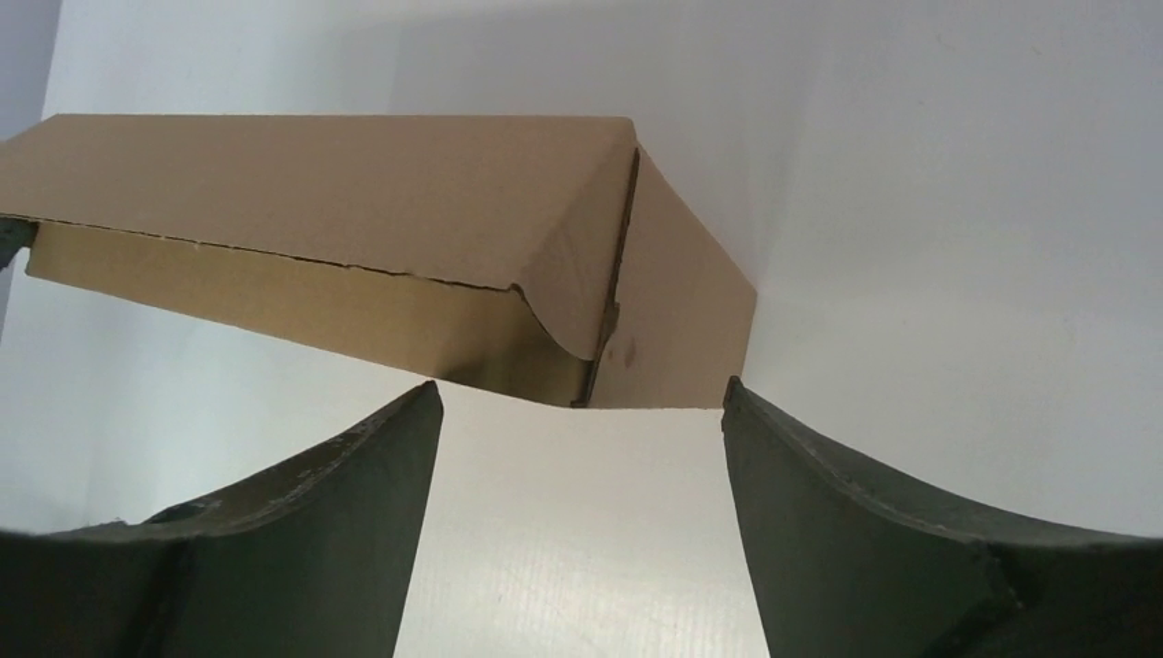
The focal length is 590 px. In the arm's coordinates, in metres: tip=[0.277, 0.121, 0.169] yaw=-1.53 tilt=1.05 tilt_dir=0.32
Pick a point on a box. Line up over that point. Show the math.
Box: at (498, 220)
Where the gripper would land: (580, 396)
Error right in the image: about -0.005 m
Error up in the image: about 0.038 m
Image right, in the arm's axes = (cos(yaw), sin(yaw)) = (cos(-1.53), sin(-1.53)) = (0.041, -0.999)
Image up, in the arm's axes = (-sin(yaw), cos(yaw)) = (0.999, 0.041)
Move = error right * image right + error up * image up = -0.005 * (0.041, -0.999) + 0.038 * (0.999, 0.041) = (0.038, 0.007) m
Target = tip + move = (0.277, 0.121) + (0.038, 0.007) = (0.315, 0.128) m
Distance to move = sqrt(0.038^2 + 0.007^2) = 0.039 m
Lined up to begin with (within 0.02 m)? 0.039 >= 0.02, so no
